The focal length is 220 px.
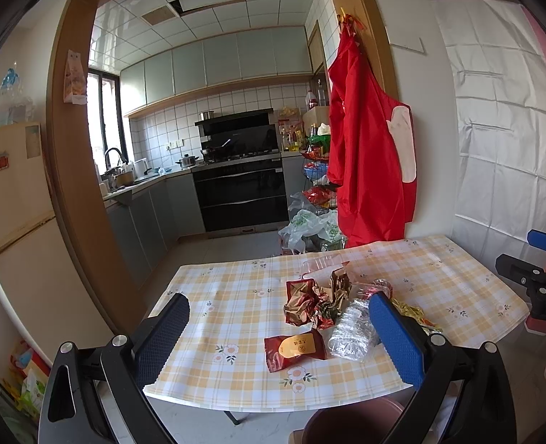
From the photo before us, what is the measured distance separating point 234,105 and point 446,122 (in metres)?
2.299

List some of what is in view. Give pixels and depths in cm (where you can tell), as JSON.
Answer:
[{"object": "fridge", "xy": [16, 214]}, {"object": "checked tablecloth", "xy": [221, 290], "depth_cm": 70.6}, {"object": "red snack packet", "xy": [295, 349], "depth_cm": 39.8}, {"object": "brown bin", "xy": [351, 426]}, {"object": "crushed clear plastic bottle", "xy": [352, 333]}, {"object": "red apron", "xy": [369, 149], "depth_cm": 70.1}]

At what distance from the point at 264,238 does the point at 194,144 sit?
1464 mm

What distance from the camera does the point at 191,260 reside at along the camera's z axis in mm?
1926

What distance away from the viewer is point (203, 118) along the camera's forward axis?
228.4 cm

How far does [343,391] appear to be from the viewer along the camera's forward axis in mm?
324

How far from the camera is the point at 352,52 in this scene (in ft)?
1.936

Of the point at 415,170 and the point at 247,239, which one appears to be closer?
the point at 415,170

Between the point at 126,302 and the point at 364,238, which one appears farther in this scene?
the point at 126,302

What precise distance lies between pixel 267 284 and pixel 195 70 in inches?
93.10

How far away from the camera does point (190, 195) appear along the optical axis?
215.6cm

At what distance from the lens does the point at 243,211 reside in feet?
7.416

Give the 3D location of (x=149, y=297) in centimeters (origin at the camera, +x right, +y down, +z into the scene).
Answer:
(-95.7, 57.6, 144.8)

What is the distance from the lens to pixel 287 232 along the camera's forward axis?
1.613m

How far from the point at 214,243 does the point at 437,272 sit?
200.1 cm

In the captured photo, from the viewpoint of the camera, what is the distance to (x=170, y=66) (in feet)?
6.052

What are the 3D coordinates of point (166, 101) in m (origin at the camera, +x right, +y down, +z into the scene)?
(-1.224, -1.393, 2.060)

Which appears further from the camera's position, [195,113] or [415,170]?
[195,113]
